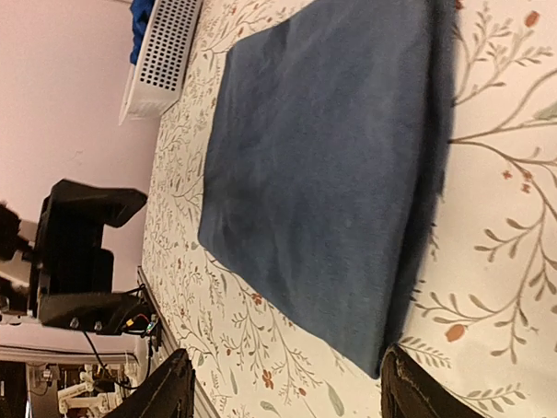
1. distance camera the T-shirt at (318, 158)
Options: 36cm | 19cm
19cm
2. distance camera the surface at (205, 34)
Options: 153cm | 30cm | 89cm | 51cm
51cm
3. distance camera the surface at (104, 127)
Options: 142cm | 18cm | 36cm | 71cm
71cm
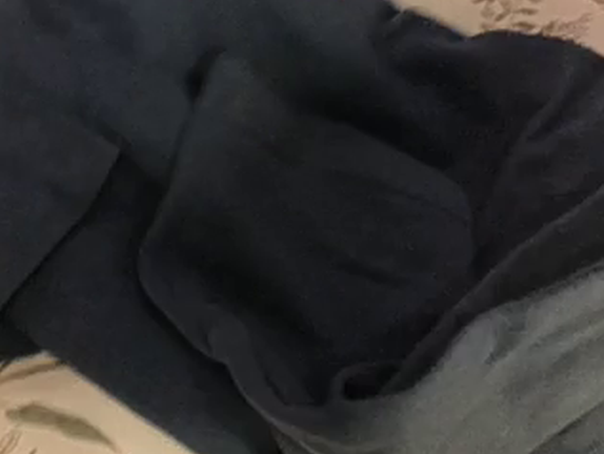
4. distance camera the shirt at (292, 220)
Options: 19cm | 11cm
19cm
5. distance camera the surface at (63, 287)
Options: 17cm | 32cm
17cm
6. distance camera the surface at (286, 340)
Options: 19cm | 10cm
19cm
